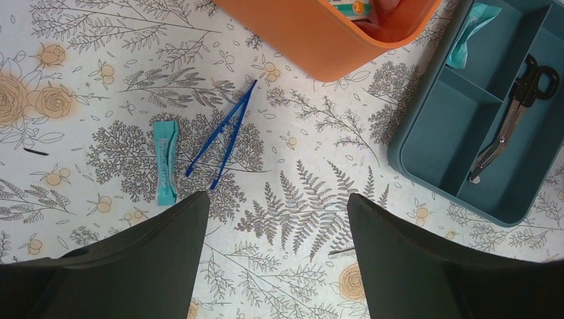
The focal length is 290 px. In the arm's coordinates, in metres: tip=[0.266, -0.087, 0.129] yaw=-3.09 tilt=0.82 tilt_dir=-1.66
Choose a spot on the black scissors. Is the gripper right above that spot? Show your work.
Black scissors: pixel (529, 92)
Where the gripper would land: (262, 175)
Error right in the image: about 0.280 m
Error up in the image: about 0.085 m
Image right, in the arm's axes = (cos(yaw), sin(yaw)) = (cos(-3.09), sin(-3.09)) = (-0.999, -0.052)
Image up, in the arm's axes = (-sin(yaw), cos(yaw)) = (0.052, -0.999)
Move = error right * image right + error up * image up = 0.280 * (-0.999, -0.052) + 0.085 * (0.052, -0.999) = (-0.275, -0.099) m
Target = tip + move = (0.266, -0.087) + (-0.275, -0.099) = (-0.009, -0.186) m
Length of the move = sqrt((-0.275)^2 + (-0.099)^2) = 0.292 m
Lined up (within 0.02 m)? 0.292 >= 0.02, so no
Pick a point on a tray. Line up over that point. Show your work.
Tray: pixel (449, 127)
Where the gripper would land: (262, 175)
Error right in the image: about 0.191 m
Error up in the image: about 0.047 m
Image right, in the arm's axes = (cos(yaw), sin(yaw)) = (cos(-3.09), sin(-3.09)) = (-0.999, -0.052)
Image up, in the arm's axes = (-sin(yaw), cos(yaw)) = (0.052, -0.999)
Move = error right * image right + error up * image up = 0.191 * (-0.999, -0.052) + 0.047 * (0.052, -0.999) = (-0.188, -0.057) m
Target = tip + move = (0.266, -0.087) + (-0.188, -0.057) = (0.078, -0.144) m
Length of the move = sqrt((-0.188)^2 + (-0.057)^2) = 0.196 m
Lined up already (within 0.02 m)? 0.196 >= 0.02, so no
